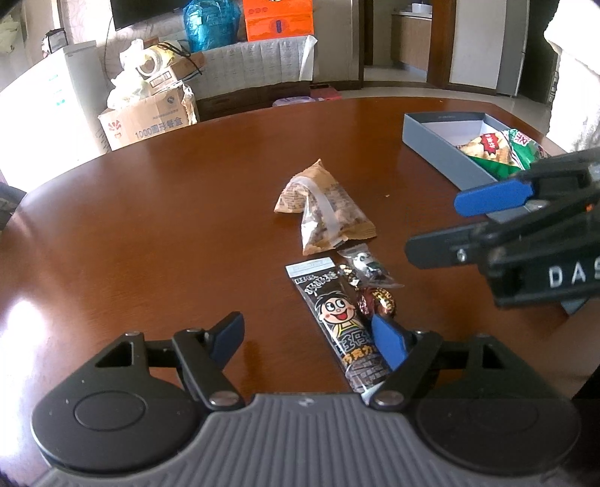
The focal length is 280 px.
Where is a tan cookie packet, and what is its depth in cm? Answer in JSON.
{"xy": [332, 218], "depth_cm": 20.5}
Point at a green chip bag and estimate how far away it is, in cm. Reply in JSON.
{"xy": [507, 153], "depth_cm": 22.5}
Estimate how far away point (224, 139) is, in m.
0.38
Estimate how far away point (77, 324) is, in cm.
17.6
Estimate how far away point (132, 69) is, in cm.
102.4
